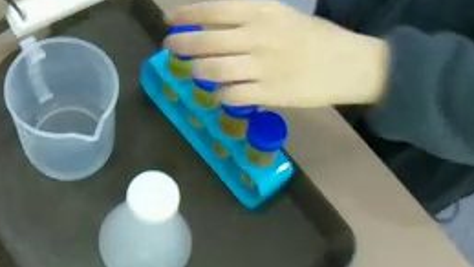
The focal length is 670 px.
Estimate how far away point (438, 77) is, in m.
0.482
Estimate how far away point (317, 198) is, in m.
0.612
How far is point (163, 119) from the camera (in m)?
0.662
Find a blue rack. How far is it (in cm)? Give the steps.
Location: (255, 183)
Edges: (146, 62), (275, 191)
Size in the image = sqrt((275 - 146)^2 + (191 - 62)^2) = 182 px
Actual size ≈ 17.4 cm
Depth = focal length * actual size / size in the image = 670 * 17.4 / 182 = 64.1 cm
